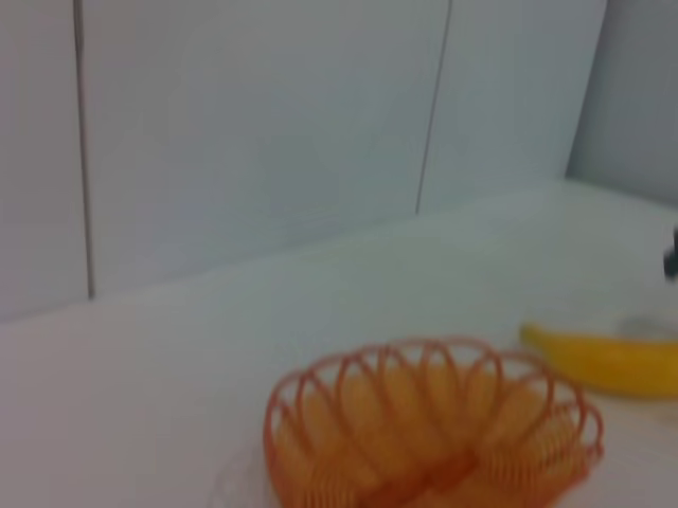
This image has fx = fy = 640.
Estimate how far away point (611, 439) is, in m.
0.375
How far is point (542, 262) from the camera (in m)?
0.624
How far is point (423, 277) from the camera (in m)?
0.564
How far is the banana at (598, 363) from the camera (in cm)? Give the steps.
Actual size ≈ 3.6 cm
Opposite edges: (595, 391), (602, 336)
Size in the image = √((602 − 595)² + (391 − 336)²) = 55 px
Distance = focal length × actual size / size in the image = 640 × 3.6 / 55 = 41.9 cm
